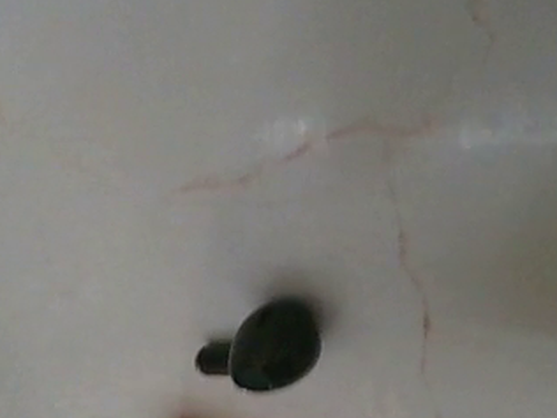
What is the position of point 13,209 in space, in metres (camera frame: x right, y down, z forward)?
(-0.051, 0.000, 0.133)

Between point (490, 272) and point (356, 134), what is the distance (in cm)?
2.7

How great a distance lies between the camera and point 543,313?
3.81 inches

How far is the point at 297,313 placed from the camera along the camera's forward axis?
0.114m

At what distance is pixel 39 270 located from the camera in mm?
143

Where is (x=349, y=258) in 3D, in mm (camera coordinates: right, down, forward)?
(11, 8, 106)

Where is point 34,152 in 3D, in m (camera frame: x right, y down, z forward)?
(-0.043, -0.010, 0.121)

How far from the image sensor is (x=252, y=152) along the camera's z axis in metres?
0.101

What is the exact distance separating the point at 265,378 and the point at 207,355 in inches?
0.94

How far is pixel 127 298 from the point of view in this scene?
13.6 cm

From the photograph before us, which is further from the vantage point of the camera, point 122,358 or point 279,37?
point 122,358

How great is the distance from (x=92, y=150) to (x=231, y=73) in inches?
1.29

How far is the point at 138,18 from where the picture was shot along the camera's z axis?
0.095 m

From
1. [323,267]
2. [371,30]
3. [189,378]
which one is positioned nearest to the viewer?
[371,30]

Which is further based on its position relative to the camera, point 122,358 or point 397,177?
point 122,358

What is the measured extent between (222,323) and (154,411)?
0.149 feet

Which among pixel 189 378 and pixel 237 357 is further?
pixel 189 378

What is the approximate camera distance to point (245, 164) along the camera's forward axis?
0.103 metres

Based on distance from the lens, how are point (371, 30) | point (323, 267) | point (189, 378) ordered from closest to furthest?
point (371, 30), point (323, 267), point (189, 378)

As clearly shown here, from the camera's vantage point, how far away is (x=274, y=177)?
0.102m

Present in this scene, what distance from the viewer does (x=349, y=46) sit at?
0.279 feet

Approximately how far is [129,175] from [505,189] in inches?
2.33
